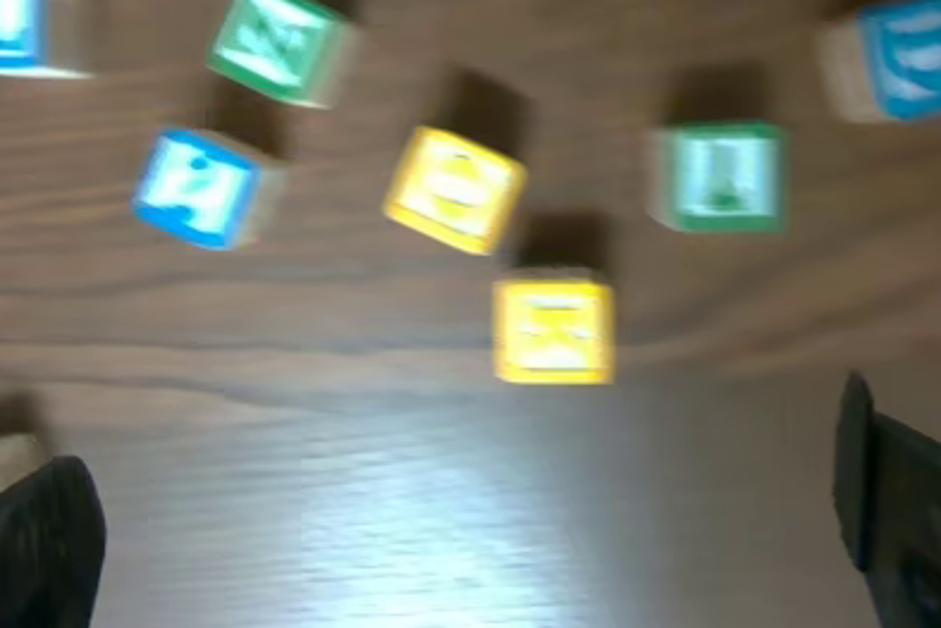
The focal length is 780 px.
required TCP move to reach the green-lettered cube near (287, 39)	left by 0.048 m / up by 0.023 m / forward by 0.161 m
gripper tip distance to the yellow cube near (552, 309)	0.141 m
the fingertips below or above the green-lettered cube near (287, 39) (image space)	below
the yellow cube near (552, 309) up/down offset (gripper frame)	down by 0.050 m
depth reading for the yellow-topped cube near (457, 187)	0.231 m
